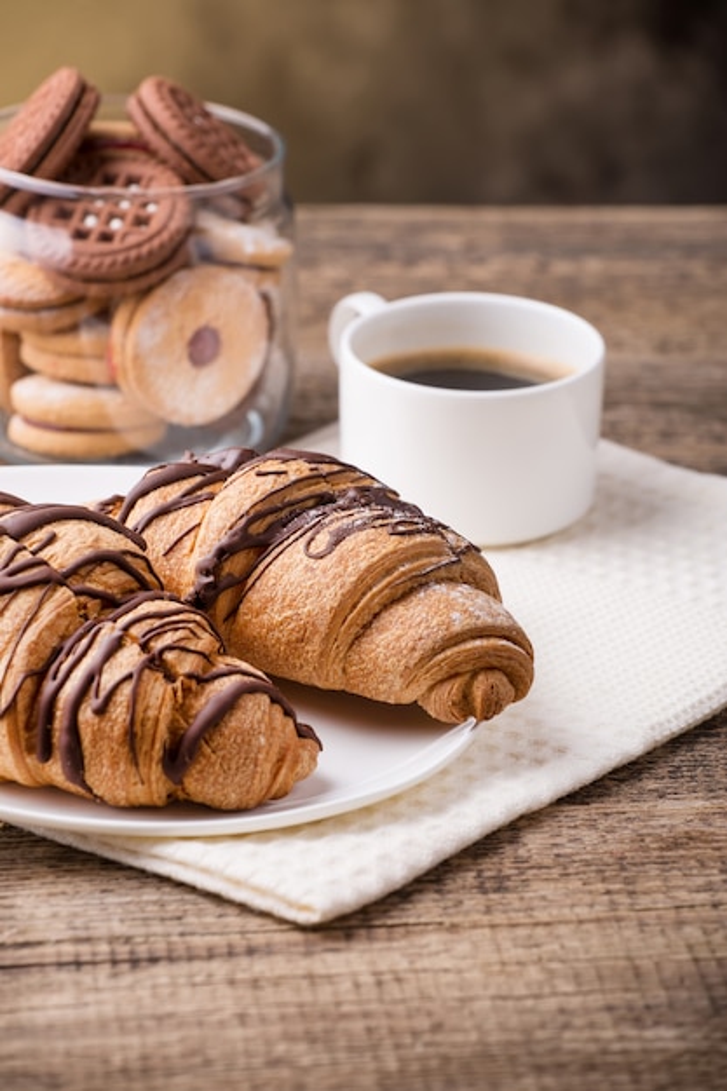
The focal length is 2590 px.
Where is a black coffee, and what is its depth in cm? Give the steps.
Location: (469, 368)
Endpoints: (370, 365), (567, 372)
Apparent size = sqrt((567 - 370)^2 + (372 - 365)^2) = 197 px
Physical size ≈ 6.9 cm
Distance = focal length * physical size / apparent size = 2590 * 6.9 / 197 = 90.7 cm
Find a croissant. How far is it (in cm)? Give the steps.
Location: (332, 581)
Endpoints: (136, 483), (530, 678)
Apparent size = sqrt((530 - 136)^2 + (678 - 483)^2) = 440 px
Physical size ≈ 12.6 cm
Distance = focal length * physical size / apparent size = 2590 * 12.6 / 440 = 74.2 cm
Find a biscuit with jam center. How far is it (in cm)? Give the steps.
Location: (190, 344)
Endpoints: (129, 396), (257, 291)
Apparent size = sqrt((257 - 129)^2 + (396 - 291)^2) = 166 px
Physical size ≈ 5.6 cm
Distance = focal length * physical size / apparent size = 2590 * 5.6 / 166 = 87.4 cm
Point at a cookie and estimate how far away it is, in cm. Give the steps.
Location: (112, 225)
Endpoints: (32, 257), (185, 196)
Apparent size = sqrt((185 - 32)^2 + (257 - 196)^2) = 165 px
Physical size ≈ 5.5 cm
Distance = focal length * physical size / apparent size = 2590 * 5.5 / 165 = 86.3 cm
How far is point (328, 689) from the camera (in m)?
0.748
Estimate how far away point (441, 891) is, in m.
0.692
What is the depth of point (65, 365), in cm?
87.1
